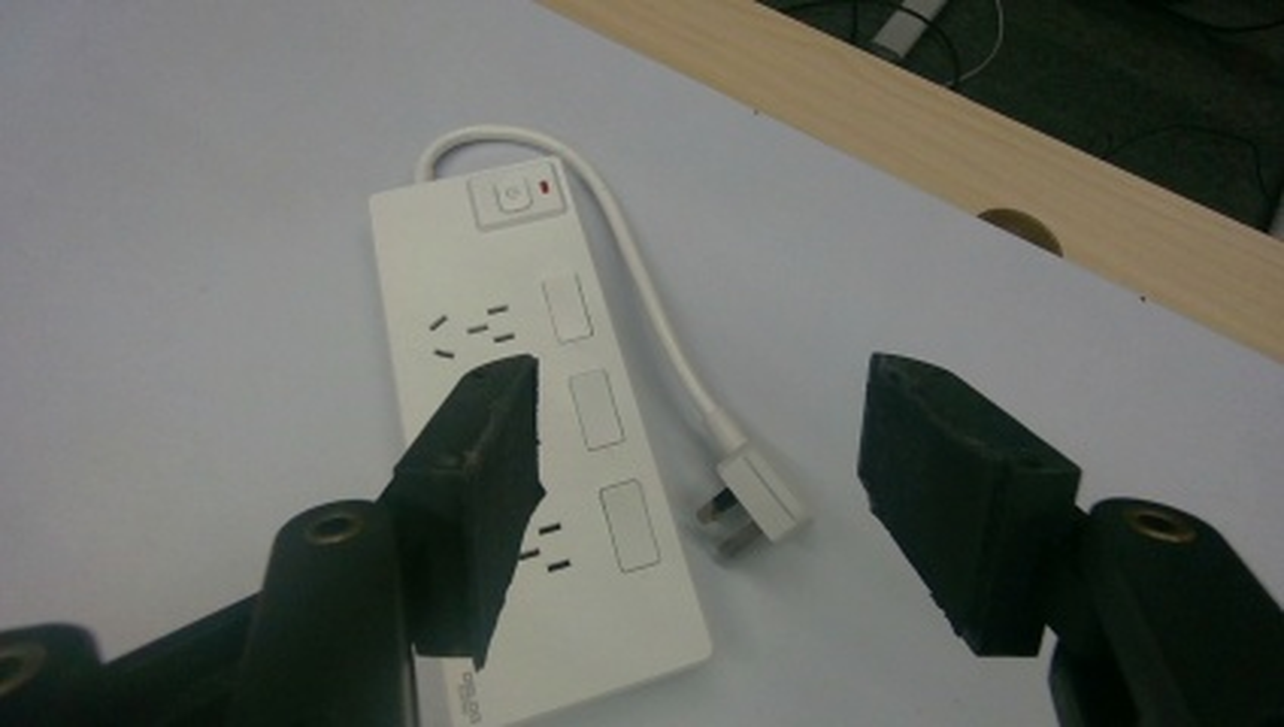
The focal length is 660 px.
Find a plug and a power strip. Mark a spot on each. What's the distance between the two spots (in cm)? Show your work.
Plug: pixel (755, 492), depth ≈ 22.5 cm
Power strip: pixel (489, 277), depth ≈ 26.4 cm
Gap in the image plane ≈ 12.7 cm
Depth gap = 26.4 − 22.5 = 3.9 cm
Distance = √(gap in the image plane² + depth gap²) = √(12.7² + 3.9²) = 13.3 cm
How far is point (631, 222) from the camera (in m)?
0.307
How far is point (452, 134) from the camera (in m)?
0.314
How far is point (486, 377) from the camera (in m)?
0.093
